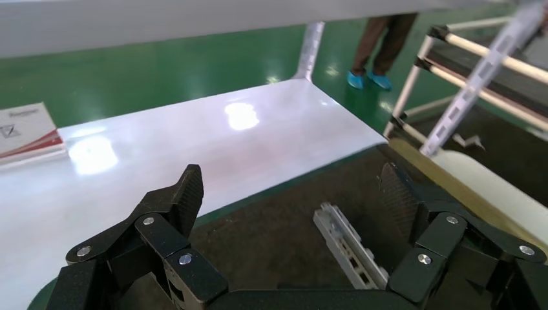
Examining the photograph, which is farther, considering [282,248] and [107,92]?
[107,92]

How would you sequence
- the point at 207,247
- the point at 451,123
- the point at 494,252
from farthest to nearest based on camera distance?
the point at 451,123 → the point at 207,247 → the point at 494,252

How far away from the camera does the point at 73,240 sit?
448 mm

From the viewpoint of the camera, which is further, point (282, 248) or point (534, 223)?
point (534, 223)

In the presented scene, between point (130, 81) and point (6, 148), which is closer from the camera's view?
point (6, 148)

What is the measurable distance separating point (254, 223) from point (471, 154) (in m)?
1.309

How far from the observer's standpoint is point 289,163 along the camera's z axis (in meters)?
0.642

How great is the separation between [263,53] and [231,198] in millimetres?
2351

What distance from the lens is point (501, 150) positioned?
132.5cm

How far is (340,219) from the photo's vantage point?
0.352 m

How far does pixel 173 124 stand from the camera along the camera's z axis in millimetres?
683

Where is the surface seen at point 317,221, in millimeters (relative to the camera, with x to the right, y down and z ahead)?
(55, 82, 364)

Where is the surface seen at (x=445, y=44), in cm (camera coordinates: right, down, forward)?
(64.1, -42.7, 104.6)

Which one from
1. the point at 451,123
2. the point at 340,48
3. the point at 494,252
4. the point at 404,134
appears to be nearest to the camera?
the point at 494,252

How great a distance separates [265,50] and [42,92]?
178.3 centimetres

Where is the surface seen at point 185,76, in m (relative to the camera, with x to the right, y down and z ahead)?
(-0.710, -0.655, 2.240)

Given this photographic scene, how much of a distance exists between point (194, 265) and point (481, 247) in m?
0.099

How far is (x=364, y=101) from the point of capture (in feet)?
7.912

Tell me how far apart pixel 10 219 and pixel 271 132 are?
523mm

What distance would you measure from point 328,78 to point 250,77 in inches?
28.40

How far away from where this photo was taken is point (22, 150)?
55.1cm

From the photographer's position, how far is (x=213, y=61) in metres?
2.424

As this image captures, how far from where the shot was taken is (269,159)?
0.642 meters
